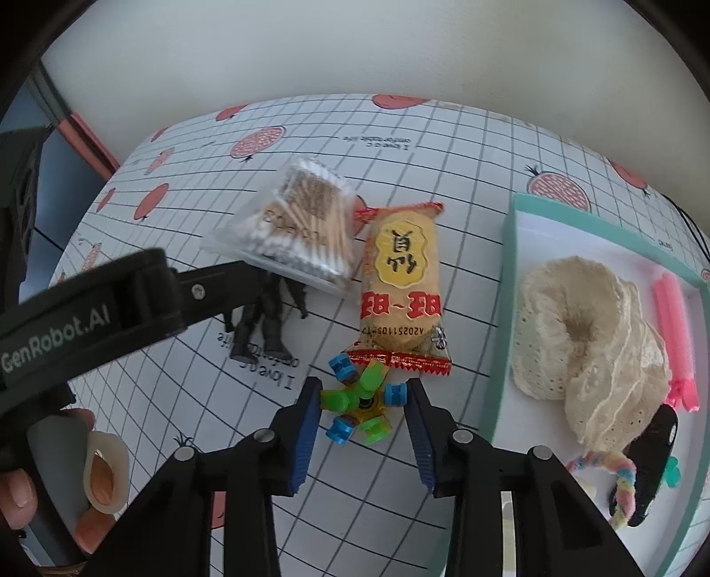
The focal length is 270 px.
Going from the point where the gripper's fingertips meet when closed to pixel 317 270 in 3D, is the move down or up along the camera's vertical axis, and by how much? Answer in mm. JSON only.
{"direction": "up", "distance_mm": 59}

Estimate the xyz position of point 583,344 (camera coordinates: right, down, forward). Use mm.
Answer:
(115, 17, 105)

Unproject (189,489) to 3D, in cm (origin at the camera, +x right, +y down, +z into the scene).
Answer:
(-4.5, 4.7, 5.0)

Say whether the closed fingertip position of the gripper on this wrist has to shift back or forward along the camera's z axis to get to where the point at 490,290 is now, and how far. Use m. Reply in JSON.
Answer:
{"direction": "forward", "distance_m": 0.021}

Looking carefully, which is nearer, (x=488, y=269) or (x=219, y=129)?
(x=488, y=269)

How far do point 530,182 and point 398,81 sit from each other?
0.822 ft

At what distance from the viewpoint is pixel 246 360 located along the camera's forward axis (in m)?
0.148

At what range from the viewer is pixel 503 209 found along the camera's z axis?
0.557 feet

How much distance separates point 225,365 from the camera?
0.162m

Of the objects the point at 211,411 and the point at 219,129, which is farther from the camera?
the point at 219,129

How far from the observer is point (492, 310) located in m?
0.146

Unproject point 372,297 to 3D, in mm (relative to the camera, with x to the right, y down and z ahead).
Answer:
(6, -7, 133)

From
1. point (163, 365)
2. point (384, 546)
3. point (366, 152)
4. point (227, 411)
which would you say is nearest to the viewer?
point (384, 546)

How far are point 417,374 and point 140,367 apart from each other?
0.224m

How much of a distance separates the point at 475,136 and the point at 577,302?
0.609 feet

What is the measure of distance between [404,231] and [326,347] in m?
0.078

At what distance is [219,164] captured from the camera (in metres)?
0.260

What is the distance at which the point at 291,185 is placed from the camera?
13.7 centimetres

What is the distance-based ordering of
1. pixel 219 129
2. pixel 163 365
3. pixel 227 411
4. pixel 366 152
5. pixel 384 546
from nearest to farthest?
pixel 384 546 → pixel 227 411 → pixel 163 365 → pixel 366 152 → pixel 219 129

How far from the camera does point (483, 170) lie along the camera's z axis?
18.7 cm

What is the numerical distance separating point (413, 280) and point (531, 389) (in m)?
0.084

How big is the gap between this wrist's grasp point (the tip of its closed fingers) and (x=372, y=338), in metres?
0.024

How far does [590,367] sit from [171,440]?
25.8 cm

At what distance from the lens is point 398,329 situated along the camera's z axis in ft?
0.423

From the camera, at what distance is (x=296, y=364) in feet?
0.506

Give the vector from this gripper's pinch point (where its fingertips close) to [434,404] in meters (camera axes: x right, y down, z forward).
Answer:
(0.038, 0.012, 0.004)

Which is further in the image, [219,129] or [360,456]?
[219,129]
